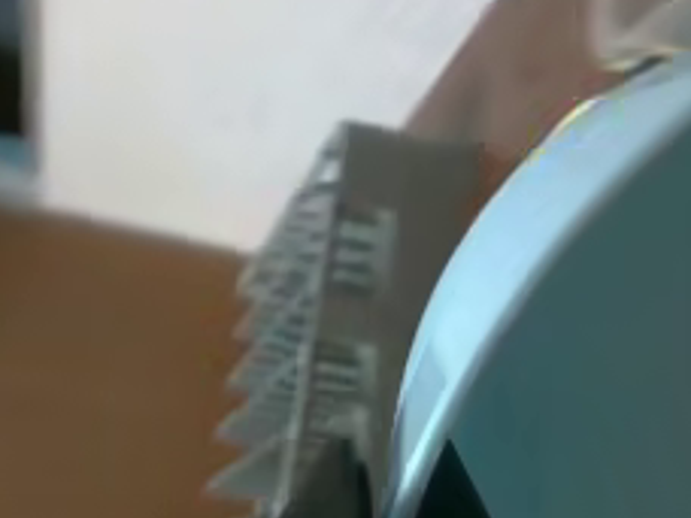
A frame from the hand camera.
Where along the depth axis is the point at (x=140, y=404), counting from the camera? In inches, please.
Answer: Approx. 48.1 in
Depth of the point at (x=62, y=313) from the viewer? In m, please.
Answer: Approx. 1.241 m
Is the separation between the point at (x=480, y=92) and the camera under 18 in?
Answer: No
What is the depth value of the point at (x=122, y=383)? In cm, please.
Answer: Approx. 122.6 cm
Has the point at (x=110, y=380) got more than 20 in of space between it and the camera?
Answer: Yes
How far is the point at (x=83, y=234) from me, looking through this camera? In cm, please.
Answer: Approx. 127.9 cm
